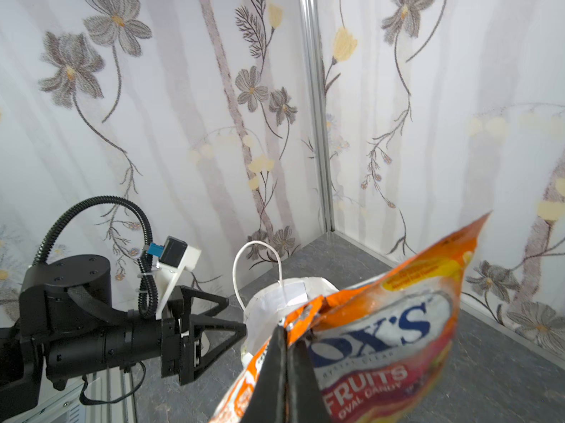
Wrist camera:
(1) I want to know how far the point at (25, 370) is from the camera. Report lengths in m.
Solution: Roughly 0.244m.
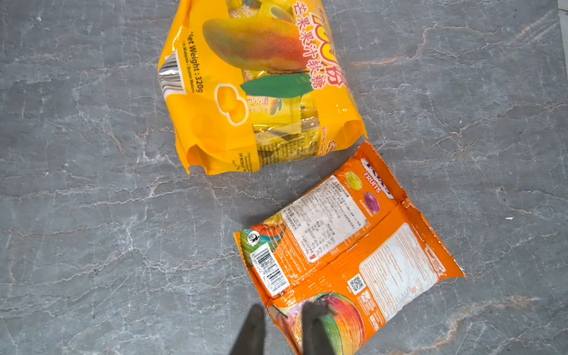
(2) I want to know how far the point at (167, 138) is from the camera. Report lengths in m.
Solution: Roughly 0.243m.
